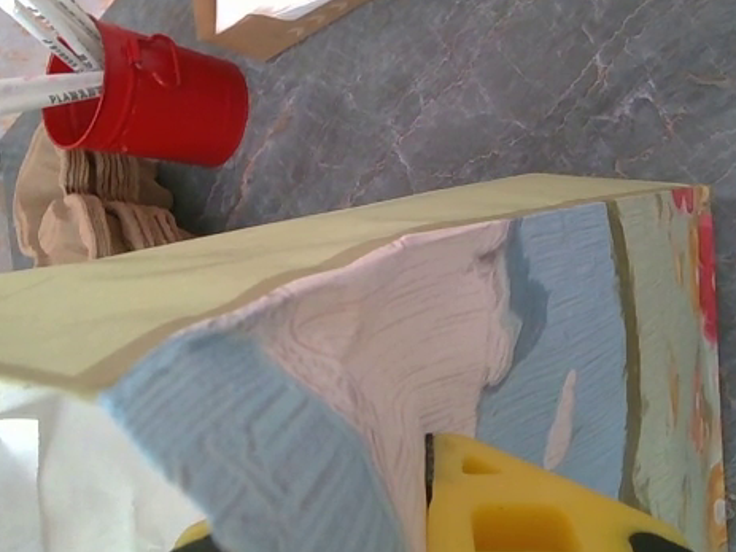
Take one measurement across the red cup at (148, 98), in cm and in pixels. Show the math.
Physical size ≈ 8.9 cm
Endpoints: (136, 155), (163, 35)
Apparent size = sqrt((163 - 136)^2 + (155 - 35)^2) = 123 px
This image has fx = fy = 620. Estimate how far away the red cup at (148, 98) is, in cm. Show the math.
Distance = focal length * physical size / apparent size = 620 * 8.9 / 123 = 44.9 cm
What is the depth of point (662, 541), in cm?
6.2
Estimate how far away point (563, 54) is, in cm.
33.7
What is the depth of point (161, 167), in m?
0.57
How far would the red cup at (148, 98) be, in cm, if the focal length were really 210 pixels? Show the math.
Distance = focal length * physical size / apparent size = 210 * 8.9 / 123 = 15.2 cm
